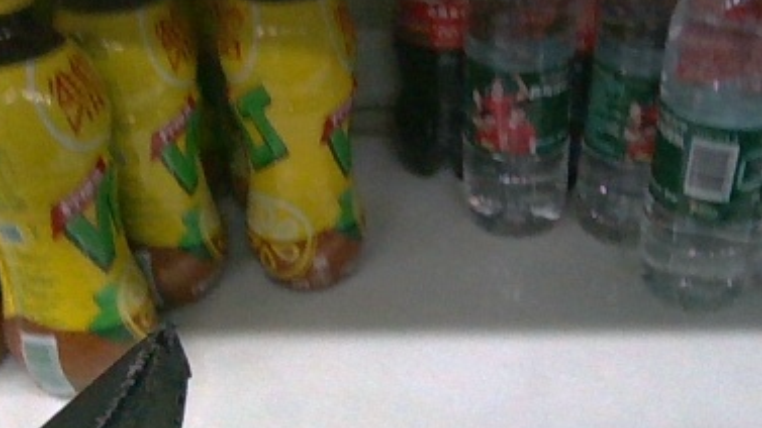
Give a pixel on any yellow bottles, and its distance along the optical axis in cm.
(37, 144), 31.3 cm
